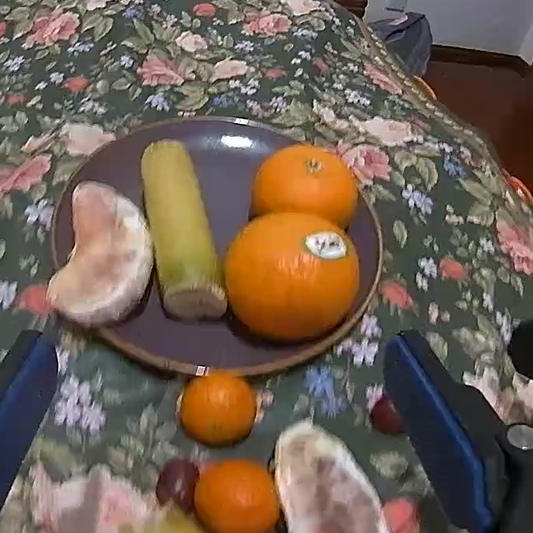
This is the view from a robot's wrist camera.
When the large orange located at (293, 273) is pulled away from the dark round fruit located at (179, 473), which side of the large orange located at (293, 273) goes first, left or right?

right

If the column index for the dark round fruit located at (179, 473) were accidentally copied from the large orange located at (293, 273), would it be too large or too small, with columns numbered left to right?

too large

